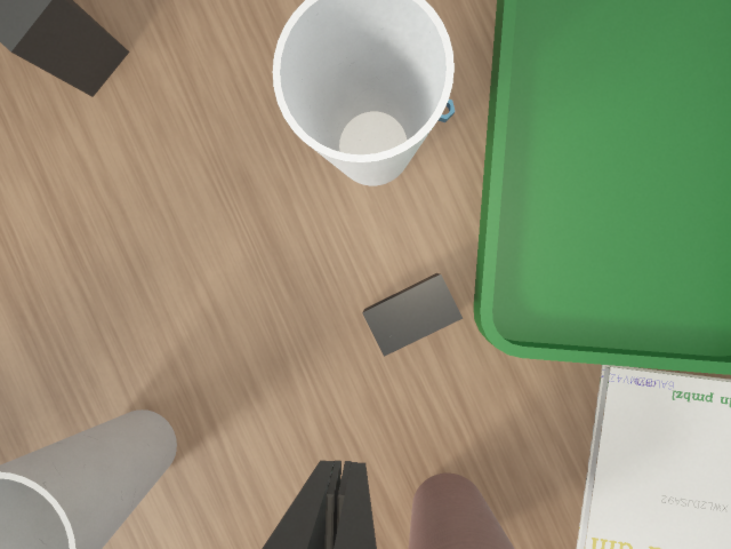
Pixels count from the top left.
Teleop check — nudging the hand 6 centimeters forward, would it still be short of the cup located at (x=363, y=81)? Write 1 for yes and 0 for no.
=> 1
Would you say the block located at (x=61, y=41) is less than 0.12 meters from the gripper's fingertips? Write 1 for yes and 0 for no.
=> 0
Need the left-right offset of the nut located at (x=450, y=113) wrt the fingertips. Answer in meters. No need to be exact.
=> Right: 0.05 meters
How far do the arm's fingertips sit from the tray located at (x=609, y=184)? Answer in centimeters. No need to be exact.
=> 25 centimeters
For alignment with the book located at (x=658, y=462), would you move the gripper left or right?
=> Right
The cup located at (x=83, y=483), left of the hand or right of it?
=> Left
